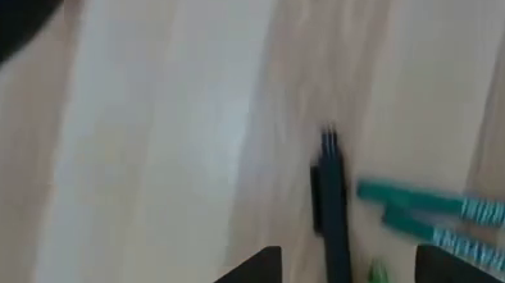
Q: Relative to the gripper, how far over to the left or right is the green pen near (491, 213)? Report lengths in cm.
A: Right: 5.6cm.
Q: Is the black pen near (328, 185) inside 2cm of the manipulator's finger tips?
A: No.
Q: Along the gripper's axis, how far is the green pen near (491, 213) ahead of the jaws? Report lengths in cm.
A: 4.5cm.
